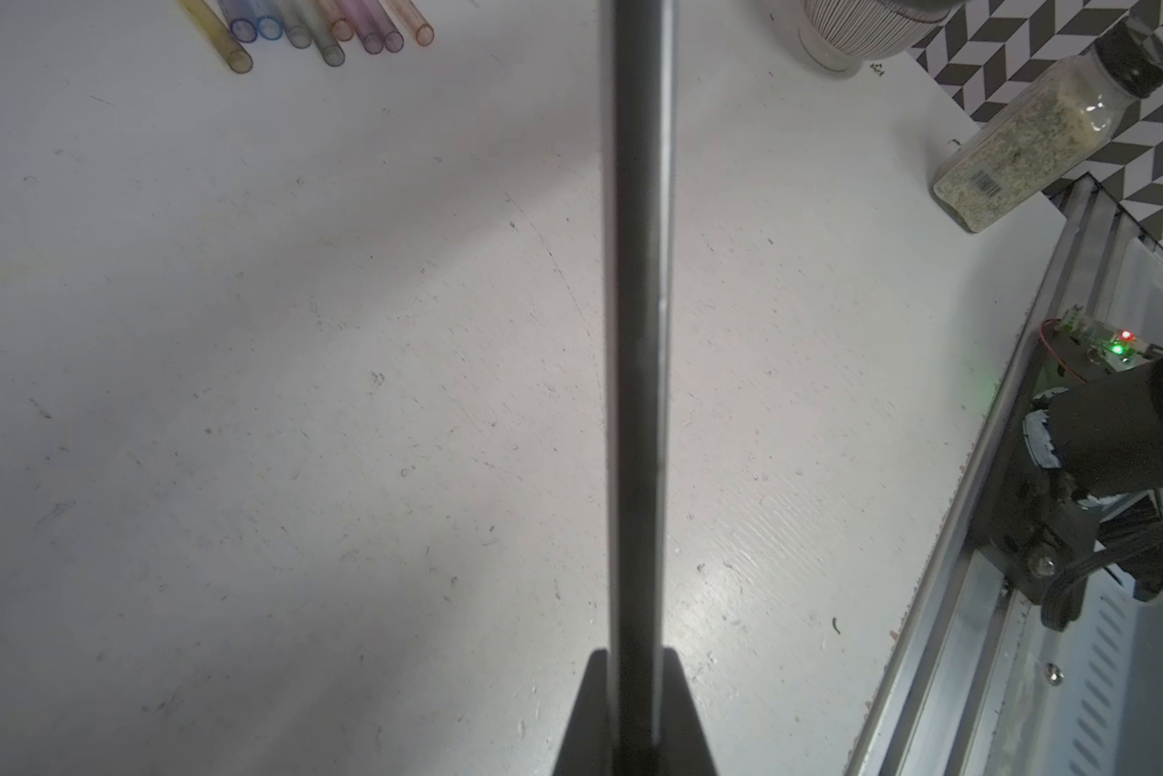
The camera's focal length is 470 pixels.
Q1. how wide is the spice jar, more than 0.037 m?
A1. Yes.

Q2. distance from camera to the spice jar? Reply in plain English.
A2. The range from the camera to the spice jar is 0.307 m.

